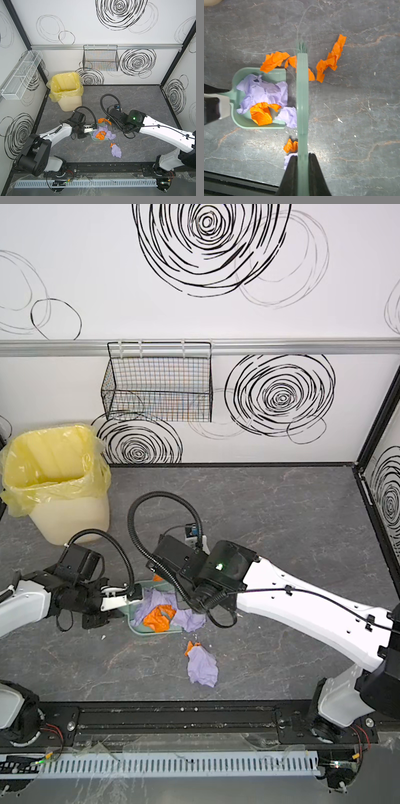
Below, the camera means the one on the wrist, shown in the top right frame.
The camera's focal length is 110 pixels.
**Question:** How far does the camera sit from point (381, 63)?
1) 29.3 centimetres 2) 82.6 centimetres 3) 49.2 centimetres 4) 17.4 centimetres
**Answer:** 1

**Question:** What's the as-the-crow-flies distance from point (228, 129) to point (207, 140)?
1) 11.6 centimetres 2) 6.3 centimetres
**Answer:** 2

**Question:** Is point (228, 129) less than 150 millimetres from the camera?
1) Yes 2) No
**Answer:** 2

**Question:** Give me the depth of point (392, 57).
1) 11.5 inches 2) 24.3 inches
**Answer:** 1

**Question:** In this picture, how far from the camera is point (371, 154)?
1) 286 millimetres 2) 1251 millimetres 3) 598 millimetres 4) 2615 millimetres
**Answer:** 1

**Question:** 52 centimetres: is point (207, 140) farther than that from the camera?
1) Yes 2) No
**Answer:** 2

